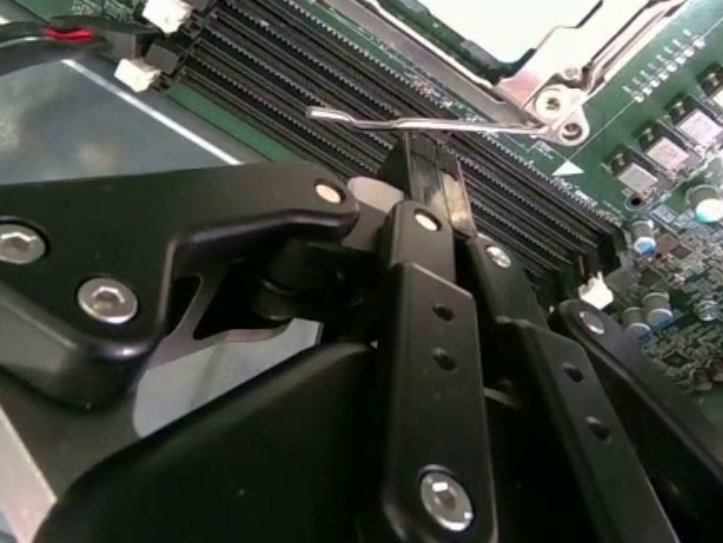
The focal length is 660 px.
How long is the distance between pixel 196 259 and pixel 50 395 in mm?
28

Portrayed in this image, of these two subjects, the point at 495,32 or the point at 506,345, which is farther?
the point at 495,32

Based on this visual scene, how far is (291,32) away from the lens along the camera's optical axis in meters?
0.168

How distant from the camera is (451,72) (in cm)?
17.2

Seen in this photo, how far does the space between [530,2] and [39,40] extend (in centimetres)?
11.3

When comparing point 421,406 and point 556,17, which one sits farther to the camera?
point 556,17

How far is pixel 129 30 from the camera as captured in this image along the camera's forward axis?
15.9 centimetres

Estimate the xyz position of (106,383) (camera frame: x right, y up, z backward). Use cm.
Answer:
(-2.7, -1.2, -7.1)

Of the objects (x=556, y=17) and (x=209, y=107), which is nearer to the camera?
(x=556, y=17)

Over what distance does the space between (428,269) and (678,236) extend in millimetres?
126

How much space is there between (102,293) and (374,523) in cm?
3.8

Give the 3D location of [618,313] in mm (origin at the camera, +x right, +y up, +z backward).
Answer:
(86, -14, -223)

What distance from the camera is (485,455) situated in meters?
0.074

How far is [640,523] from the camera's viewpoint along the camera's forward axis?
73mm

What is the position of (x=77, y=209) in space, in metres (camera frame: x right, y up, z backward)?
(-0.036, 0.008, -0.083)

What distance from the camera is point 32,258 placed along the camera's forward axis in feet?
0.239

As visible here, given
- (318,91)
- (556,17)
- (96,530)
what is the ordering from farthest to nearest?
(318,91) → (556,17) → (96,530)

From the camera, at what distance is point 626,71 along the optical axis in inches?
6.56

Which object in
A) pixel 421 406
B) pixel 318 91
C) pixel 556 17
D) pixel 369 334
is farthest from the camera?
pixel 318 91

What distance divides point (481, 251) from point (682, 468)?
0.161 feet

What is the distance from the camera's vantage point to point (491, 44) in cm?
15.8

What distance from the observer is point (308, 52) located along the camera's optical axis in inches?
6.79

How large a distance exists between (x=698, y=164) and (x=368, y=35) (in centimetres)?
9.9
